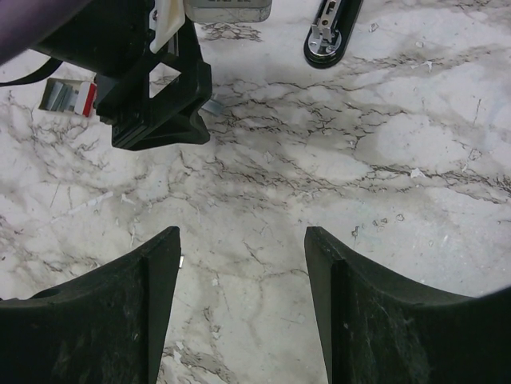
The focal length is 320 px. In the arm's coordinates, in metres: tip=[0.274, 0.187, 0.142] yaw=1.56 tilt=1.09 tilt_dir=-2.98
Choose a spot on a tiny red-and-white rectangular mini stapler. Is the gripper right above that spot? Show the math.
Tiny red-and-white rectangular mini stapler: pixel (68, 96)
Going straight down, the gripper lands at: (294, 240)
Offset right in the image ≈ -0.264 m
Offset up in the image ≈ 0.174 m
Image right, in the arm's axes = (cos(yaw), sin(yaw)) = (cos(1.56), sin(1.56)) = (0.011, 1.000)
Image up, in the arm's axes = (-sin(yaw), cos(yaw)) = (-1.000, 0.011)
Move = offset right * image right + offset up * image up = -0.264 * (0.011, 1.000) + 0.174 * (-1.000, 0.011) = (-0.177, -0.262) m
New position = tip + move = (0.274, 0.187) + (-0.177, -0.262) = (0.097, -0.075) m
Length of the move = sqrt((-0.177)^2 + (-0.262)^2) = 0.316 m
Lined up (within 0.02 m)? 0.316 >= 0.02, so no
